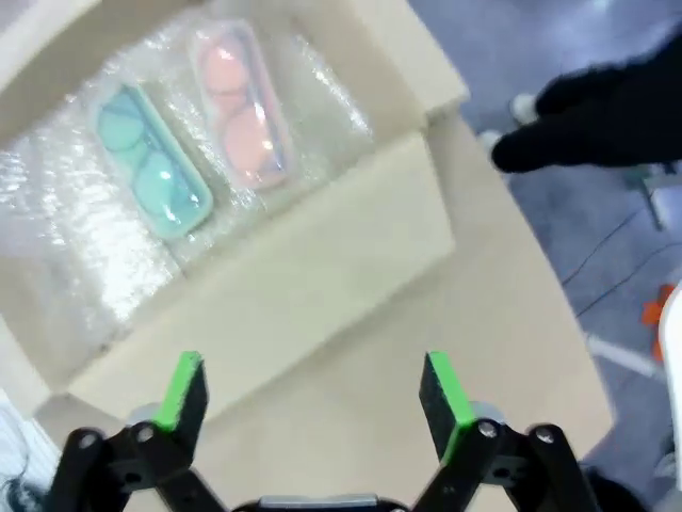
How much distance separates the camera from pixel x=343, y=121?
13.2 in
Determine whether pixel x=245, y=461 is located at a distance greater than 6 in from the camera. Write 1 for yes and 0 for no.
1
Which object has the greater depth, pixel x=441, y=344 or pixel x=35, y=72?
pixel x=441, y=344
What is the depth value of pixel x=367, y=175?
10.0 in
